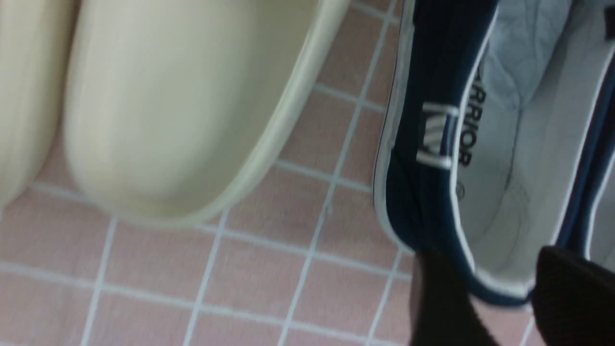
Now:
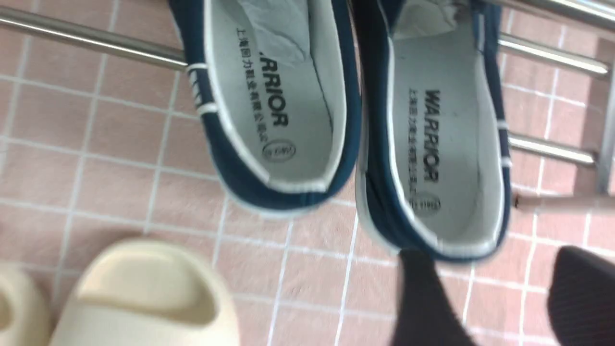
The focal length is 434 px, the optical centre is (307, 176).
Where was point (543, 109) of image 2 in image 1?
out of view
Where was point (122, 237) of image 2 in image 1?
out of view
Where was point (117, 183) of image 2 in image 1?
out of view
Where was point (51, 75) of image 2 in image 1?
out of view
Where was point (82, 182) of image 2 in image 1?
out of view
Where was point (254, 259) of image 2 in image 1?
out of view
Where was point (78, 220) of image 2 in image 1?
out of view
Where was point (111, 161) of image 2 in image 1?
out of view
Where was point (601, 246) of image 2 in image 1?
out of view
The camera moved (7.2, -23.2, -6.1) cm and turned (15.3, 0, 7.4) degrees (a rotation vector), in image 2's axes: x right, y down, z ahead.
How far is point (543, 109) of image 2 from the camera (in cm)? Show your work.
In image 1: out of view, so can't triangulate
Depth ≈ 34.3 cm
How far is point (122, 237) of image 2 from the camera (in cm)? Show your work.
In image 1: out of view, so can't triangulate
Depth ≈ 28.8 cm
